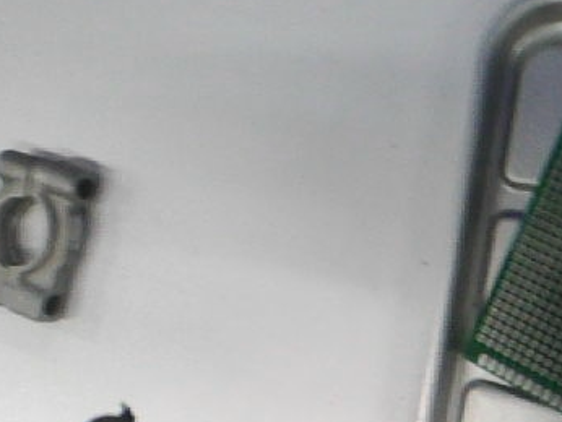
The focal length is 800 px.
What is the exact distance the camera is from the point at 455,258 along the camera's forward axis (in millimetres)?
203

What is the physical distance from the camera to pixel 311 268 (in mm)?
235

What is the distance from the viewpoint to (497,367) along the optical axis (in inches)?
7.82

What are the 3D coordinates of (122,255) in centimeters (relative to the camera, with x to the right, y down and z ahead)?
(-5.2, 1.5, 27.1)

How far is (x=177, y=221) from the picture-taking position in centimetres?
26.2

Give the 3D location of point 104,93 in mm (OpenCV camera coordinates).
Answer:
(-60, -40, 284)

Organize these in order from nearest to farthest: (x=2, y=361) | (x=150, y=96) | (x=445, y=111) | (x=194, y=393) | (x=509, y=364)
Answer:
(x=509, y=364) < (x=445, y=111) < (x=194, y=393) < (x=150, y=96) < (x=2, y=361)

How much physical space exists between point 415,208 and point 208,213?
0.228ft

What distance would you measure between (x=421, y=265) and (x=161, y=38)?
0.393 ft

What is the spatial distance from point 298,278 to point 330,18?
0.078m

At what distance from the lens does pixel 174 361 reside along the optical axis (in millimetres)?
256

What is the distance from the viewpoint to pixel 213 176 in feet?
0.841

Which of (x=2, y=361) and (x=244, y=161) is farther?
(x=2, y=361)

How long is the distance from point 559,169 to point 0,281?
188 millimetres

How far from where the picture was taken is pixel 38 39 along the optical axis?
0.303 metres

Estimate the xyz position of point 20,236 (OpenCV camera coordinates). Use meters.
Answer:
(-0.090, 0.009, 0.292)

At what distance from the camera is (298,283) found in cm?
23.6

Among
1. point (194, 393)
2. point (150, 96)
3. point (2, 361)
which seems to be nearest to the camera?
point (194, 393)

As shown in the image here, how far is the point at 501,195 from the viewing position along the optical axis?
204mm

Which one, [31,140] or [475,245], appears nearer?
[475,245]

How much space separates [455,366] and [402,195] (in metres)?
0.050

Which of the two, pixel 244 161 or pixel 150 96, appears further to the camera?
pixel 150 96

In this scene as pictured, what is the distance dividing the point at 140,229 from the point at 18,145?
6.5cm
